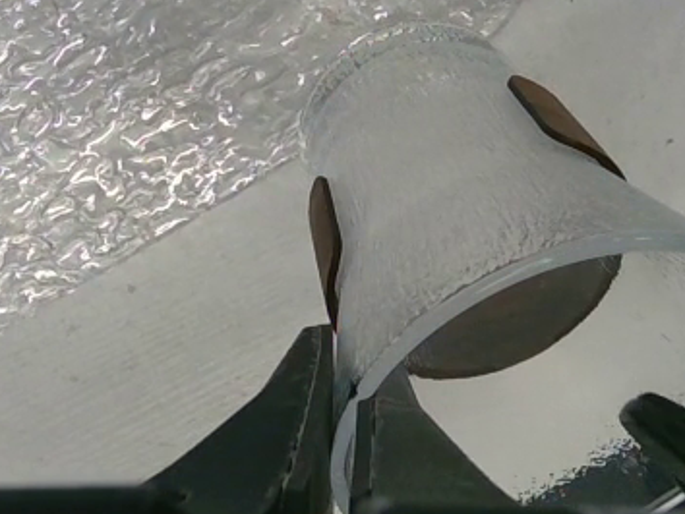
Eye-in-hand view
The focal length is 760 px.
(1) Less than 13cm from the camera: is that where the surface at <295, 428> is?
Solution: yep
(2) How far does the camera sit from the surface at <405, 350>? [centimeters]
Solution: roughly 11.0cm
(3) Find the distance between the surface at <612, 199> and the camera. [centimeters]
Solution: roughly 12.1cm
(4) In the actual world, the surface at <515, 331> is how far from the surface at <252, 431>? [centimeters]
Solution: roughly 9.6cm
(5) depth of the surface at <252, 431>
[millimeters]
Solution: roughly 95mm
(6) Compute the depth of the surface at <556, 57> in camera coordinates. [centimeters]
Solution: roughly 27.2cm
